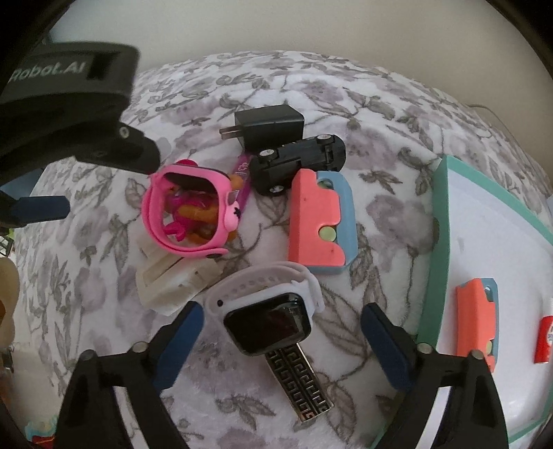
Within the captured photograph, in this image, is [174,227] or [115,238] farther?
[115,238]

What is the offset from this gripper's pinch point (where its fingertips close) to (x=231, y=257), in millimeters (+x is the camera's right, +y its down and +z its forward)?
(-34, -27, 9)

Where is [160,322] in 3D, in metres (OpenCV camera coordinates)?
(-0.083, 0.054, 0.123)

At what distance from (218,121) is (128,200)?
0.128 metres

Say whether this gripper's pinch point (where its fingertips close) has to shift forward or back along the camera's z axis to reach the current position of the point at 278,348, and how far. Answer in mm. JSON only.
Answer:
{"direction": "back", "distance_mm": 39}

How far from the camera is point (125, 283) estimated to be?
13.6 cm

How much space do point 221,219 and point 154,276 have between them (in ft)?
0.186

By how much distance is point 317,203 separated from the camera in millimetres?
126

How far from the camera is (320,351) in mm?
110

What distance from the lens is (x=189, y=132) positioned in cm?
20.2

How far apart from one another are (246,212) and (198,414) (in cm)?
14.6

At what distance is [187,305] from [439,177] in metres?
0.196

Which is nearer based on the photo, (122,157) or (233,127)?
(122,157)

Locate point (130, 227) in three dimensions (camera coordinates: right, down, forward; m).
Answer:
(-0.134, -0.014, 0.156)

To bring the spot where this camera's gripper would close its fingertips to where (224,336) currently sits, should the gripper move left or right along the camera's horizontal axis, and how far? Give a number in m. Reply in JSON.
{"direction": "left", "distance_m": 0.035}

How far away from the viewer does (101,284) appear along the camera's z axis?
0.137 m

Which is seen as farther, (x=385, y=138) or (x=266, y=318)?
(x=385, y=138)

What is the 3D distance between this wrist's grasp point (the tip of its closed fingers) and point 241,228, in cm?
5.7

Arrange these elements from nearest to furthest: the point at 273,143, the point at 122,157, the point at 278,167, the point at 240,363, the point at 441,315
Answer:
the point at 122,157 < the point at 441,315 < the point at 240,363 < the point at 278,167 < the point at 273,143

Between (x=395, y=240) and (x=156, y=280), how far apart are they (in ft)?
0.505

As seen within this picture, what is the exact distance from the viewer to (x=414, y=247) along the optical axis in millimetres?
129

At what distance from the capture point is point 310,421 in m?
0.092

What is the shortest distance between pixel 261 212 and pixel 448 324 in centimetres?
15.5

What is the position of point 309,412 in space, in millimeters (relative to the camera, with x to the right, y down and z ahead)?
(15, 88, 84)

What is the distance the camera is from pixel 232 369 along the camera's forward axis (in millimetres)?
110

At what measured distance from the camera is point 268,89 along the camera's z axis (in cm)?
22.1

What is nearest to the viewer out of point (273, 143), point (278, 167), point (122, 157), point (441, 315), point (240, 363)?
point (122, 157)
